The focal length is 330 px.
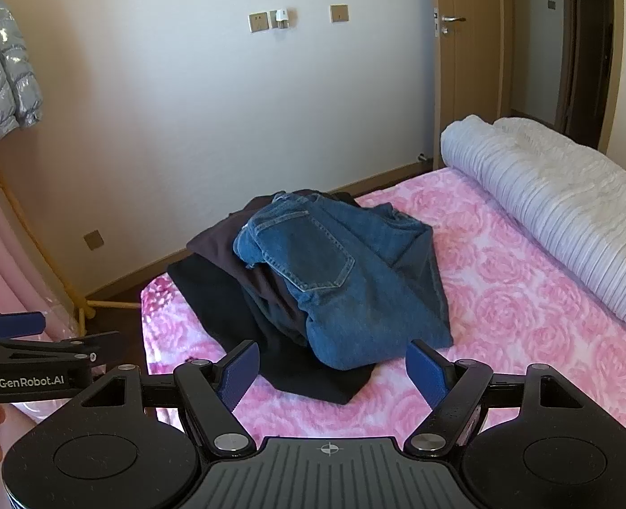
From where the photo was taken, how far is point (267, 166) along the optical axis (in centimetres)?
162.1

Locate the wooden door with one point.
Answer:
[455,89]

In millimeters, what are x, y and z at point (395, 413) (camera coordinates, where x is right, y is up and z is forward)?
(119, -233, 438)

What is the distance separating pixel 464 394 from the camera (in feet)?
0.228

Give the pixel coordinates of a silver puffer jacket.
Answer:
(2, 71)

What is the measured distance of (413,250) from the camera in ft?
2.000

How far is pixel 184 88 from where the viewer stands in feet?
4.103

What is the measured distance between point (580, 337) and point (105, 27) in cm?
183.6

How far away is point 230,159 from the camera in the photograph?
5.009 feet

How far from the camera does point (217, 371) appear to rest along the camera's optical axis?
89 mm

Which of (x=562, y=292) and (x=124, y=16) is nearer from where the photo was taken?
(x=562, y=292)

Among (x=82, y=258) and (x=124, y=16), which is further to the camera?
(x=82, y=258)

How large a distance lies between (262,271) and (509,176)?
2.085ft

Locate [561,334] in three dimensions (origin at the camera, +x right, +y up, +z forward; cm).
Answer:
(47.8, -15.3, 49.8)

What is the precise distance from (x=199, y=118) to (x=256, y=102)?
0.891ft

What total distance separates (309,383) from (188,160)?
4.229 feet

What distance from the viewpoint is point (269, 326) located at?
0.558 metres

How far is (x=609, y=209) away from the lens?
555 mm

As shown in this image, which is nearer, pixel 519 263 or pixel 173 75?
pixel 519 263
